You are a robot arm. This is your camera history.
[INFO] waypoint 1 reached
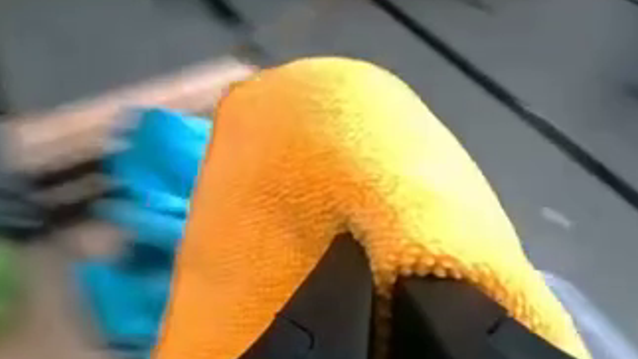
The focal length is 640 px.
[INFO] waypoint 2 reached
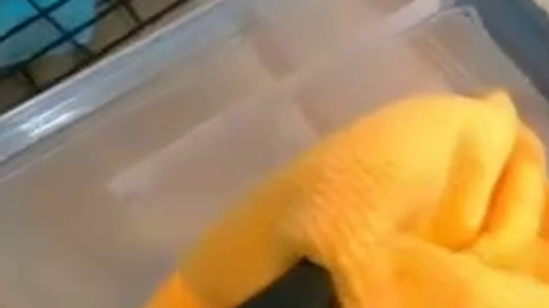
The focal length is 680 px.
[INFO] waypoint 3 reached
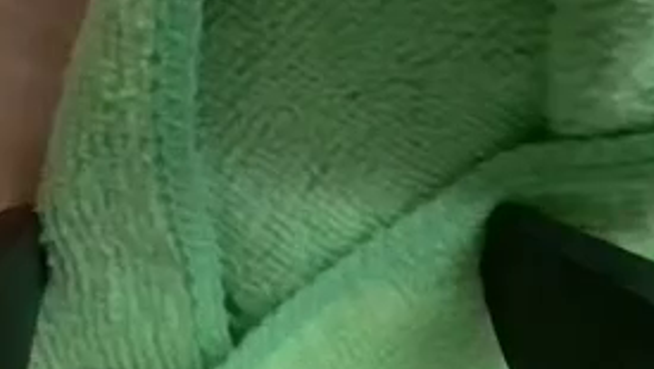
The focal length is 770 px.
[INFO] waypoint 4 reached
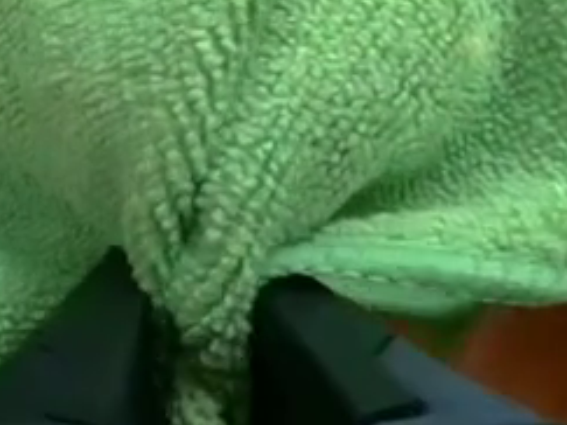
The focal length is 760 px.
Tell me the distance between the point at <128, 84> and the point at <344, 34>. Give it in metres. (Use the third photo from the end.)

0.18 meters.

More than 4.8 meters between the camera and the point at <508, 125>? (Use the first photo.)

No.

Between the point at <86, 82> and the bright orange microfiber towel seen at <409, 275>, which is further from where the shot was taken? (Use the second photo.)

The point at <86, 82>.

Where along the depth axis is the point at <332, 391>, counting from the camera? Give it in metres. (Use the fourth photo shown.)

0.07 meters.

